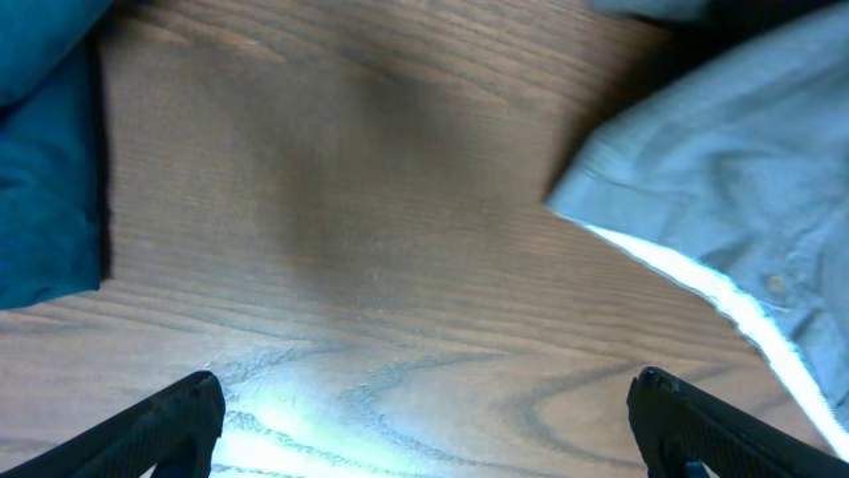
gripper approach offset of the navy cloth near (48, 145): 15 cm
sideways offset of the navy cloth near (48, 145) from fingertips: 19 cm to the left
